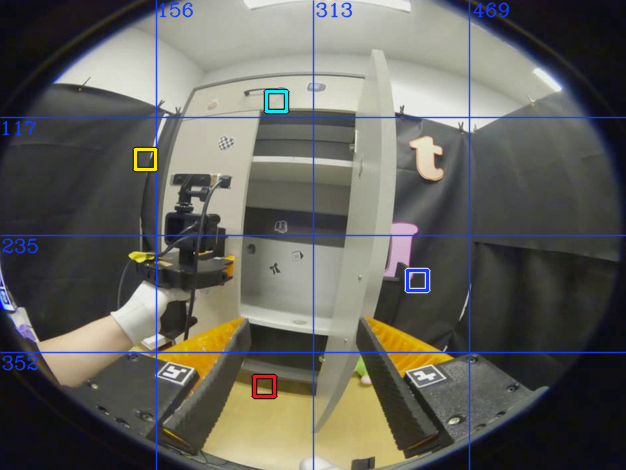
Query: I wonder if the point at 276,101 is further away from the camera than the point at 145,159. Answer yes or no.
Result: No
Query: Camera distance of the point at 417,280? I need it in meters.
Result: About 0.35 m
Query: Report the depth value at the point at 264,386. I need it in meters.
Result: About 0.21 m
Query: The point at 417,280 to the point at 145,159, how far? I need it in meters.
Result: About 0.59 m
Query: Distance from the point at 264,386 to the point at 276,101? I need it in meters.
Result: About 0.37 m
